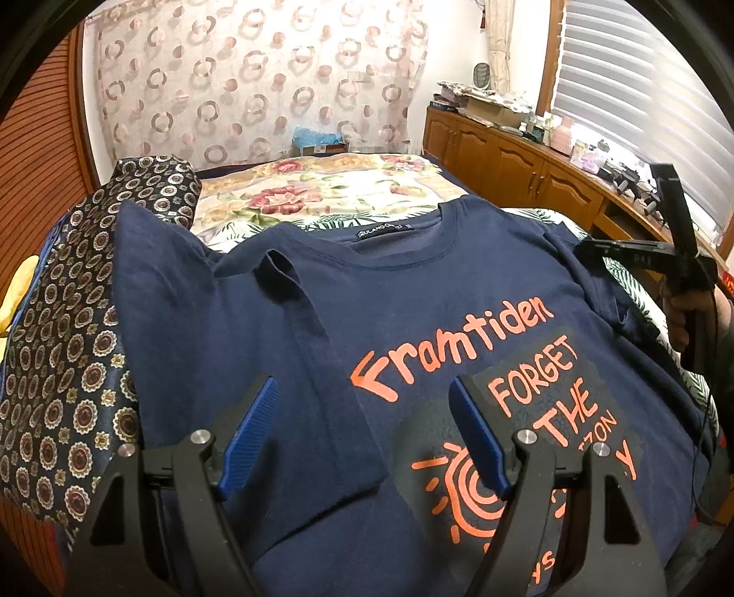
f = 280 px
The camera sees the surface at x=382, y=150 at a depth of 1.849 metres.
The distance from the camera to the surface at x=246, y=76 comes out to 1.175 metres.
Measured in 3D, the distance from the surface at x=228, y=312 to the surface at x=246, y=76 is 1.827 metres.
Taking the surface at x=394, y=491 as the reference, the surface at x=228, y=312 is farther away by 0.062 metres.
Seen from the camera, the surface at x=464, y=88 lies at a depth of 1.322 metres.
